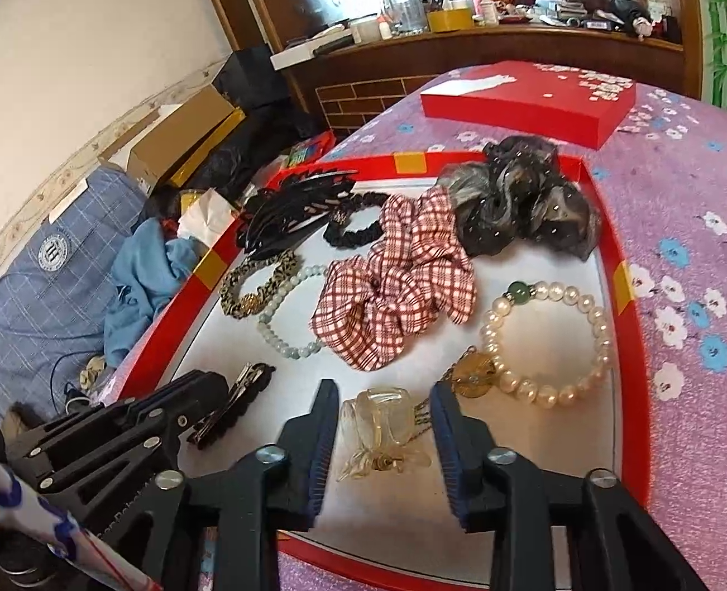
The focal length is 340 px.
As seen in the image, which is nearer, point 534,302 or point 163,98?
point 534,302

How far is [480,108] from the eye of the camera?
1.101 feet

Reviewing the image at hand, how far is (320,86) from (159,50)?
82.2cm

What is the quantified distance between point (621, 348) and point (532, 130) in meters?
0.277

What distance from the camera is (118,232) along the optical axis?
3.034 ft

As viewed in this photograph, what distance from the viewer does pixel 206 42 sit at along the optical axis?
1.147 metres

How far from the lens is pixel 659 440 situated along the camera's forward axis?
97 millimetres

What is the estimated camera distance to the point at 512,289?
0.163m

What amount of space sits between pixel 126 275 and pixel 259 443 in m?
0.921

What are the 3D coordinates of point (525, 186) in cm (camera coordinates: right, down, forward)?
(8.2, -5.6, 15.5)

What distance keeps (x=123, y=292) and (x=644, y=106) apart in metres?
1.254

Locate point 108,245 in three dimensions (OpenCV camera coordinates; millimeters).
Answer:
(-852, -168, 903)

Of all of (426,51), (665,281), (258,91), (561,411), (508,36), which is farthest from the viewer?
(258,91)

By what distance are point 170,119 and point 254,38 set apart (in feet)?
2.086

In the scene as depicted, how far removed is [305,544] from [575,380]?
5.26 inches

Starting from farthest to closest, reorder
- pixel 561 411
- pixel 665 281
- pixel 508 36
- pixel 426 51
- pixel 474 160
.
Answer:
pixel 426 51 → pixel 508 36 → pixel 474 160 → pixel 665 281 → pixel 561 411

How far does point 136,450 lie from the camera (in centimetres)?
9.4

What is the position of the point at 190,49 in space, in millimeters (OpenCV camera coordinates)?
(-797, -1105, 1104)

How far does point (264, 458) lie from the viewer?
0.075 metres

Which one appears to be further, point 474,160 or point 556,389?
point 474,160

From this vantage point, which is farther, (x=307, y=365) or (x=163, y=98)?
(x=163, y=98)

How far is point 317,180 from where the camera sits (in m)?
0.249

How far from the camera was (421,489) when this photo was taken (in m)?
0.122
